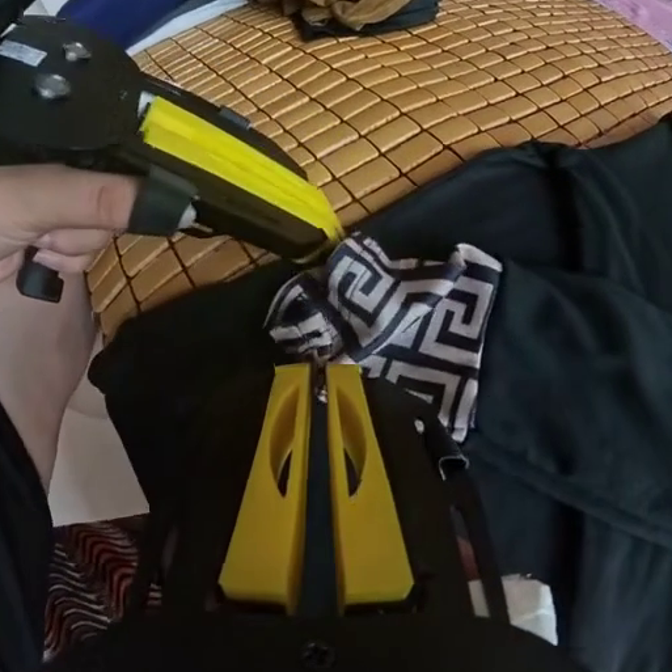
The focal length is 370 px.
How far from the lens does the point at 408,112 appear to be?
0.821 feet

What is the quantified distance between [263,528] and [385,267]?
14.7cm

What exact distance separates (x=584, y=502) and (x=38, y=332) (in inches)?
13.51

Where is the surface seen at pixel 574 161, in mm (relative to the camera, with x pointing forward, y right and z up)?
(210, 164, 122)

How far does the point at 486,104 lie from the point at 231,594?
33.5 centimetres

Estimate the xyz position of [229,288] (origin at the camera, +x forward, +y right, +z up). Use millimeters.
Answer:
(200, -59, 27)

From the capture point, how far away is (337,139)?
245mm

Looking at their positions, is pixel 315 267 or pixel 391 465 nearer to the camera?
pixel 391 465

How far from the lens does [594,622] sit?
0.12 metres

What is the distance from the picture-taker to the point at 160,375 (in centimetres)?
18.8

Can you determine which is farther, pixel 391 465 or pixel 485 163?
pixel 485 163

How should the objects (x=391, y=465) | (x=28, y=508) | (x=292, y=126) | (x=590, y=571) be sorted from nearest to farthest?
(x=391, y=465), (x=590, y=571), (x=28, y=508), (x=292, y=126)

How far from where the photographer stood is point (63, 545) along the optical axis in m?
0.26

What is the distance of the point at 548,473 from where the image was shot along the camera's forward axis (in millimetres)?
148

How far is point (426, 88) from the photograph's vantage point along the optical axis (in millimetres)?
261

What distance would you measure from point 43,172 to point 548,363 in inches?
8.55

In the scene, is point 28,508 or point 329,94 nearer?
point 28,508

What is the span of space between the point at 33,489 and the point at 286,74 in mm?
390

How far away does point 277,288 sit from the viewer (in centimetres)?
19.7

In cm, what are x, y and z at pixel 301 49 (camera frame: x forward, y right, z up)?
(29.9, -3.0, 28.1)

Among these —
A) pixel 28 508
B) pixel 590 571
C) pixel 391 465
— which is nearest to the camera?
pixel 391 465

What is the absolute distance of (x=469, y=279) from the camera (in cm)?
17.4

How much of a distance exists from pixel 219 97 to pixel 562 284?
0.31 metres
